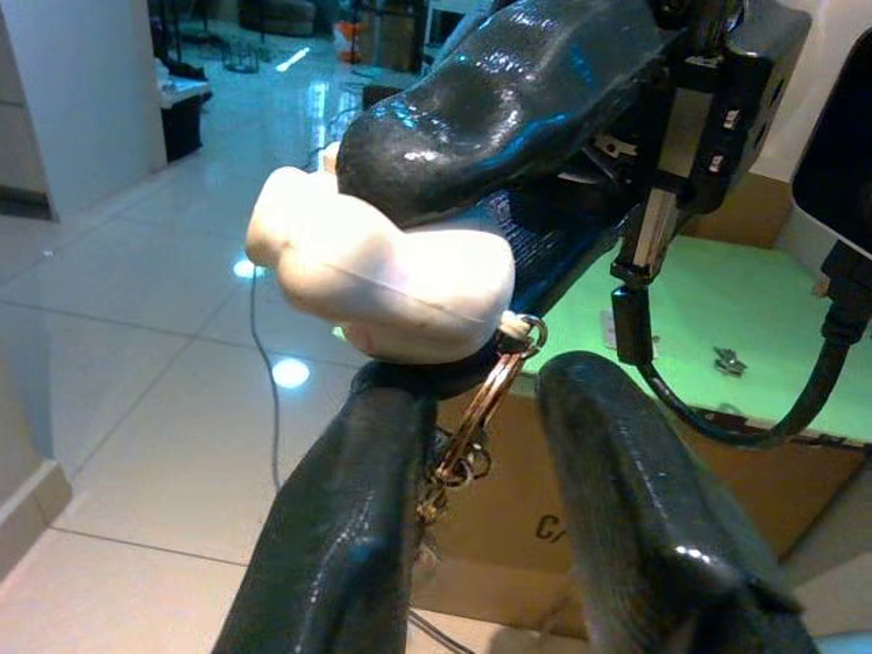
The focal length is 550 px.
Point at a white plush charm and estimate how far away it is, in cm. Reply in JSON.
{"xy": [413, 299], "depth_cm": 7.2}
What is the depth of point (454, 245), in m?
0.074
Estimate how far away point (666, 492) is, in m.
0.061
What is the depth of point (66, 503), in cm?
87.5
